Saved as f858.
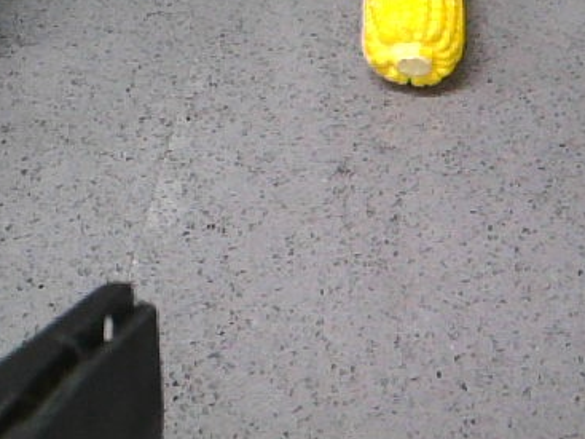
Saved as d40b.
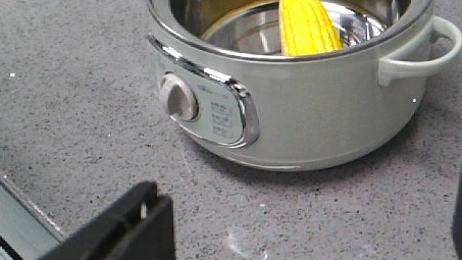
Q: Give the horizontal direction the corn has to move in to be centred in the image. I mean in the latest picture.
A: Left.
